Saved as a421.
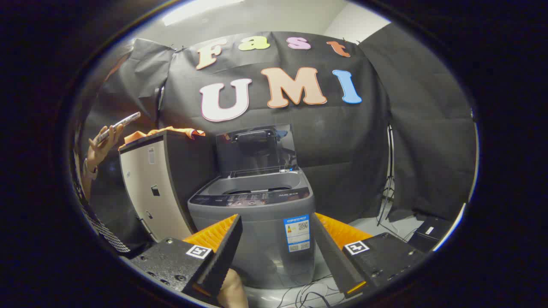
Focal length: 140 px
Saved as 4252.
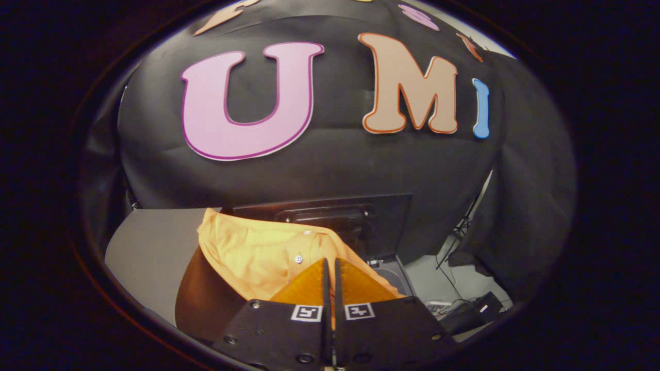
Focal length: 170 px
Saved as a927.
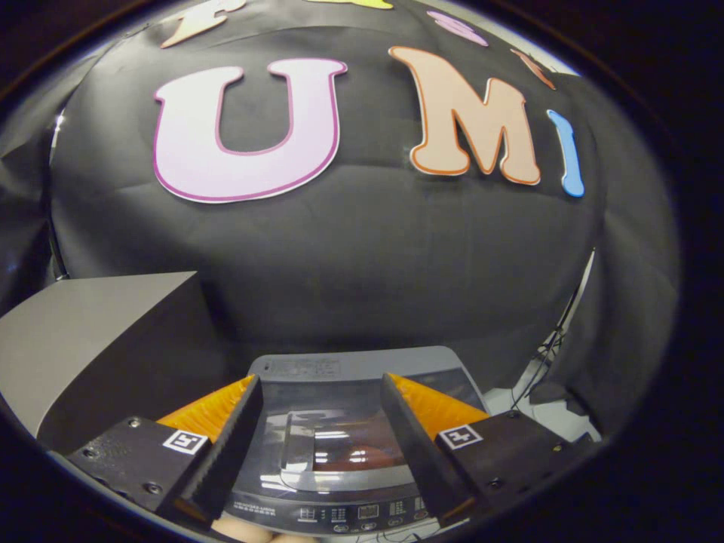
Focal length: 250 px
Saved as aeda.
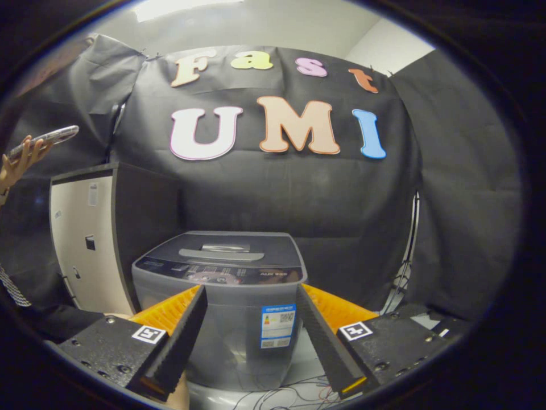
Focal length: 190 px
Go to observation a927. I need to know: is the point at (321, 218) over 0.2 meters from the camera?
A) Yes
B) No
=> A
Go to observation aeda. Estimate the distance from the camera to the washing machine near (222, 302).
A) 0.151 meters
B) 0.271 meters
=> B
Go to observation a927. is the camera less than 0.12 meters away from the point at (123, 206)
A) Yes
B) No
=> B
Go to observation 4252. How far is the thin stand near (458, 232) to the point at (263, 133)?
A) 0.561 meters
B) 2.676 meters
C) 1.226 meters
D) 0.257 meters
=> C
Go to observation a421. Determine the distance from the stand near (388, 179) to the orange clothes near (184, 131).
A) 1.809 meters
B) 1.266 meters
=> B
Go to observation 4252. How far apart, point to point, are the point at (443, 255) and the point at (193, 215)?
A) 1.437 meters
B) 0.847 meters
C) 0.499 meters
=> A
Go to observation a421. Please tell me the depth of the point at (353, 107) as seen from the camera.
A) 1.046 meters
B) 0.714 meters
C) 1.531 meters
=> B
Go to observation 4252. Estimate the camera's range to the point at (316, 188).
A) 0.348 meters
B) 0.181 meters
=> A
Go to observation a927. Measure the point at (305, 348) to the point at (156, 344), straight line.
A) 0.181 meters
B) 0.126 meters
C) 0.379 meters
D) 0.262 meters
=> D
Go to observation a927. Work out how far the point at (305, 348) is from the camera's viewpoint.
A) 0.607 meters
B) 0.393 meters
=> B
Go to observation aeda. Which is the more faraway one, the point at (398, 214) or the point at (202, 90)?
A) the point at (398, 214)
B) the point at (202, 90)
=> A
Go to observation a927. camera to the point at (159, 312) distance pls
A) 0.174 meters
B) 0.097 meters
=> A
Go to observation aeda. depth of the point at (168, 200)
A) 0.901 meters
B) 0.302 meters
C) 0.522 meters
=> C
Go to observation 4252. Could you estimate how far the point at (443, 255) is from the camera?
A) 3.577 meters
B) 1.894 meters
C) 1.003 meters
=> C
